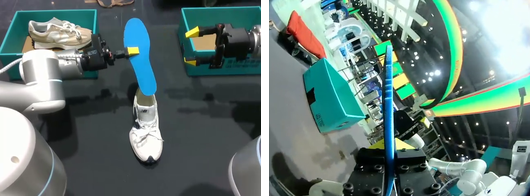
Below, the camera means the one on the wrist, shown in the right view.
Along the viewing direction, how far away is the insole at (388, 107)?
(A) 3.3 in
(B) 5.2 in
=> (A)
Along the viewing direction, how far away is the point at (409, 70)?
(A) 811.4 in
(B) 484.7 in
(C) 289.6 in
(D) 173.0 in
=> (C)
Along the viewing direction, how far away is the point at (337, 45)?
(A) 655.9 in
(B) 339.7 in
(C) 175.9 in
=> (C)
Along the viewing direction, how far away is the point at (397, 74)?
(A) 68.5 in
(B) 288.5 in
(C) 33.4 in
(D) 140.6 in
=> (B)
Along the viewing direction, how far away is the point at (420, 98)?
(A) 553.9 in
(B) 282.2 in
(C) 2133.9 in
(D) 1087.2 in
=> (B)
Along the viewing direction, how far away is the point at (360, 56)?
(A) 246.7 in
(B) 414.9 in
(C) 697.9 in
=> (A)
